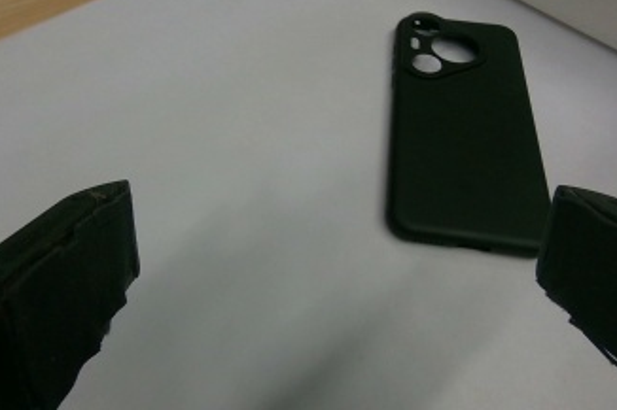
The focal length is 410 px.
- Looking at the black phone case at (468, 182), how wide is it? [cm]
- 7.6cm
